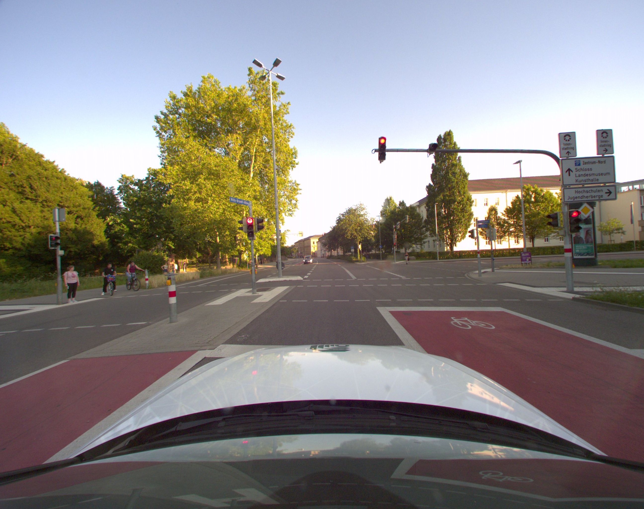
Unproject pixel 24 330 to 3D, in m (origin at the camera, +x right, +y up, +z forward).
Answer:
(-8.09, -2.05, 6.46)

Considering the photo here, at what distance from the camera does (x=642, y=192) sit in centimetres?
4523

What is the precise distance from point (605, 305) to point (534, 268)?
1337 centimetres

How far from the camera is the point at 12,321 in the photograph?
25.5 feet

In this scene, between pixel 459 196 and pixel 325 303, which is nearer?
pixel 325 303

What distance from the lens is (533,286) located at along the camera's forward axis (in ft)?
34.2

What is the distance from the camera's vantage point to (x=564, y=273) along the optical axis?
44.6 feet

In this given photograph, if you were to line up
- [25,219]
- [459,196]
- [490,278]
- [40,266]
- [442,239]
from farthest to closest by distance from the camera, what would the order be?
[442,239] → [459,196] → [40,266] → [25,219] → [490,278]

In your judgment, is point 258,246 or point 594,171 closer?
point 594,171

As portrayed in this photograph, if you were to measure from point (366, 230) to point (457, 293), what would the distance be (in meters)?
32.4

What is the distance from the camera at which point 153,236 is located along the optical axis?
1639 inches

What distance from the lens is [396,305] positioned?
7.11m

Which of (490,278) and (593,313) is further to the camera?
(490,278)

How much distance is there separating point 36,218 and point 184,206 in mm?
14955

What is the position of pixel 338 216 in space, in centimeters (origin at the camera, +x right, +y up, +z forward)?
(262, 775, 5115)

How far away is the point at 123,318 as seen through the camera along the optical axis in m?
7.09

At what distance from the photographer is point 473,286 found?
11065 millimetres

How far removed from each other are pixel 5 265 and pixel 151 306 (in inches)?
1091

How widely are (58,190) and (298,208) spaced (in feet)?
97.3

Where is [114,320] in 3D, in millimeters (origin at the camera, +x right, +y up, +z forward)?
(-6020, -1888, 6838)

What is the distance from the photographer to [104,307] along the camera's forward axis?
9.44 meters

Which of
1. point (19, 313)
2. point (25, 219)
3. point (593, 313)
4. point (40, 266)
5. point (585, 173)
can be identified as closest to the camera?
point (593, 313)

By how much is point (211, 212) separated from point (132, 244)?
26.7 meters
